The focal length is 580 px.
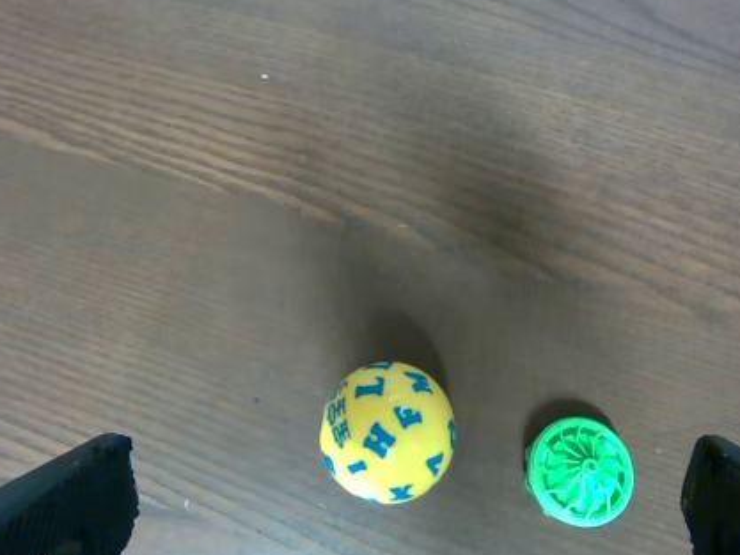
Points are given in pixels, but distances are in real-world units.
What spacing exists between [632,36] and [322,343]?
12.52 inches

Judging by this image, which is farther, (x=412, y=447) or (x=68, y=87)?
(x=68, y=87)

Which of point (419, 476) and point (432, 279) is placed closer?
point (419, 476)

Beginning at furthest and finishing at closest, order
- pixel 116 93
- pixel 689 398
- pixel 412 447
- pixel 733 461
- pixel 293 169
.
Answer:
pixel 116 93 → pixel 293 169 → pixel 689 398 → pixel 412 447 → pixel 733 461

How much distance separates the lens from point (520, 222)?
358mm

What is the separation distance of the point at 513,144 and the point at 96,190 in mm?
270

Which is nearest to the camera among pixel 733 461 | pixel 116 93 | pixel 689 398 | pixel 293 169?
pixel 733 461

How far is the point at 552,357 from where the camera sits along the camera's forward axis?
328 mm

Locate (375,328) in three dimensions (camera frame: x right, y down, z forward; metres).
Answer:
(0.004, 0.030, 0.336)

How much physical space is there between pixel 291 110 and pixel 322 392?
0.191 meters

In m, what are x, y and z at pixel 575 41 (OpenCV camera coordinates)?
(0.151, -0.173, 0.408)

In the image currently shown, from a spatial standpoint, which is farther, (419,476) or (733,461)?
(419,476)

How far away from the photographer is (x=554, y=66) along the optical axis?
40.0cm

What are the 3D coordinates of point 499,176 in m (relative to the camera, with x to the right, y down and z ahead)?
(0.085, -0.066, 0.370)

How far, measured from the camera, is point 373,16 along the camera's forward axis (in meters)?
0.419

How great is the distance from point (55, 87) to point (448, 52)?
0.272 m

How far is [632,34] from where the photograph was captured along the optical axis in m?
0.409

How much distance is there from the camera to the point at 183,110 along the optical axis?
0.392 meters

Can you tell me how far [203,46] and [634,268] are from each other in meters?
0.329

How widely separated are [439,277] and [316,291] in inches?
2.89

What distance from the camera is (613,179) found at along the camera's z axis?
1.205ft

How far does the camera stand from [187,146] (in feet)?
1.253

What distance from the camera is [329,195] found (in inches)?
14.44
